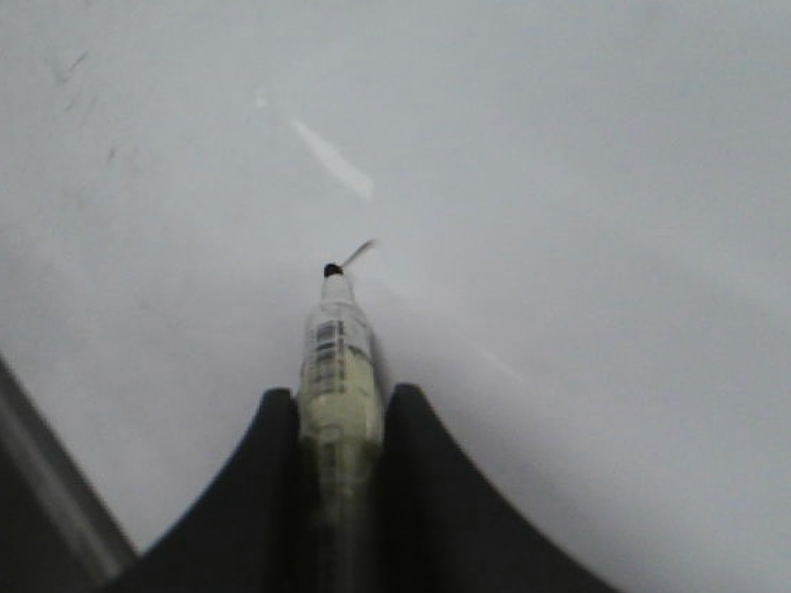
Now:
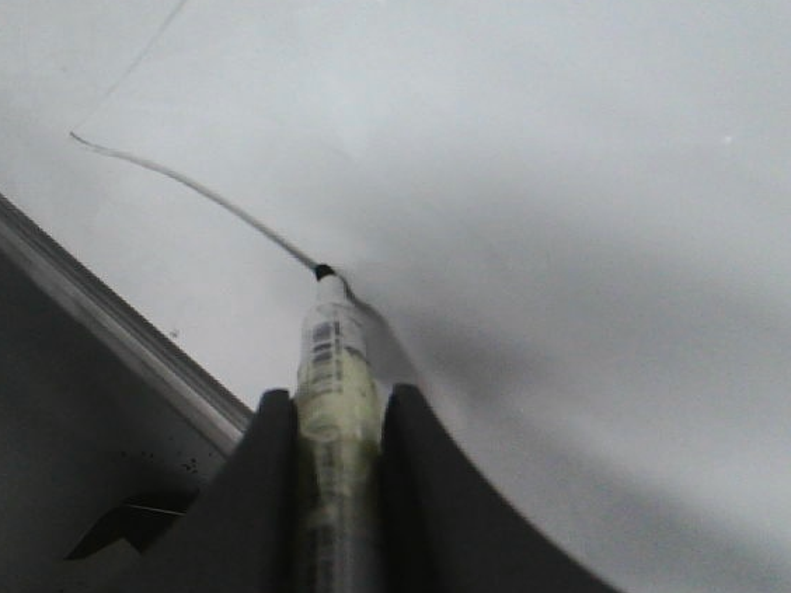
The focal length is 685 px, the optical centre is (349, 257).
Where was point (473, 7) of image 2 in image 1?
[603, 407]
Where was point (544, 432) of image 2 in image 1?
out of view
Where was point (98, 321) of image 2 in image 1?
[92, 566]
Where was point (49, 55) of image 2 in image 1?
[136, 284]
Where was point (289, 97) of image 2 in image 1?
hidden
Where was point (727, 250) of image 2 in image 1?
out of view
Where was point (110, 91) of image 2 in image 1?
[189, 339]
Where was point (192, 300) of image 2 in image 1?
hidden
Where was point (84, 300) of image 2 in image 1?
[84, 538]
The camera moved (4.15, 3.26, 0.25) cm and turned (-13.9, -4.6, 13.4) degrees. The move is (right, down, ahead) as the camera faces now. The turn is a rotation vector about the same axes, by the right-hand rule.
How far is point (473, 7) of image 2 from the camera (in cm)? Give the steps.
Match in image 1: (603, 407)
Lens distortion: small
Corrected for the turn = (603, 407) rotated by (13.9, 4.6, -13.4) degrees = (673, 172)
Disparity in x = 673 − 473 = 200 px
Pixels from centre = 673 − 349 = 324 px
Depth = (focal length × move right − pixels from centre × move ahead) ÷ disparity = (685 × 4.15 − 324 × 0.25) ÷ 200 = (2842.75 − 81) ÷ 200 = 2761.75 ÷ 200 = 13.8 cm
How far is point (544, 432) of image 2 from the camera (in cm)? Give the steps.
Match in image 1: out of view, so can't triangulate
Estimated depth ≈ 16.1 cm
